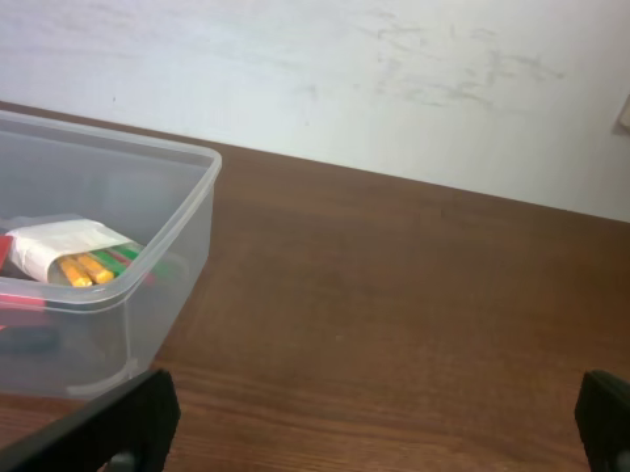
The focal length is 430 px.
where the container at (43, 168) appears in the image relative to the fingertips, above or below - Above.
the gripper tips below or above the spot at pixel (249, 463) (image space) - Above.
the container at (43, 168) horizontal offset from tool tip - Left by 0.27 m.
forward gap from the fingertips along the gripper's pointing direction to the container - 0.26 m.
